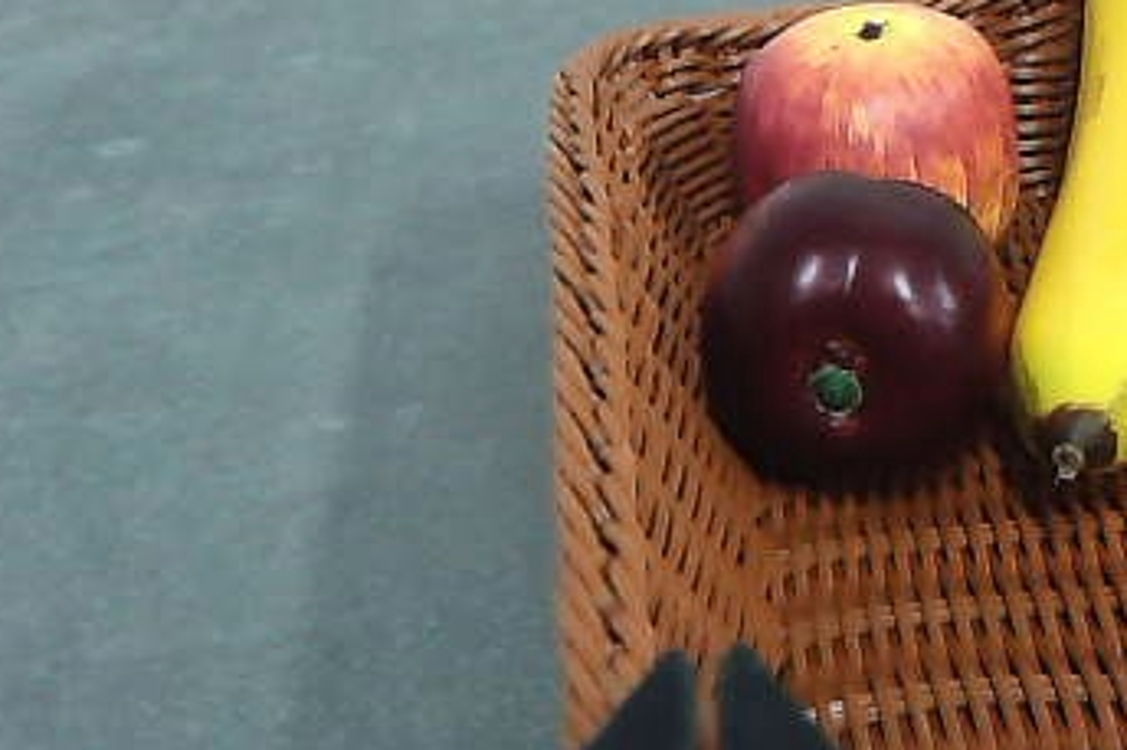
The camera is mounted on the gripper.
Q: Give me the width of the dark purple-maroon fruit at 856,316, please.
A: Approximately 62 mm
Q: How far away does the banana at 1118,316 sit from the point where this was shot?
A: Approximately 296 mm
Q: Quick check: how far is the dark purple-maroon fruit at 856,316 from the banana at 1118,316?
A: Approximately 53 mm
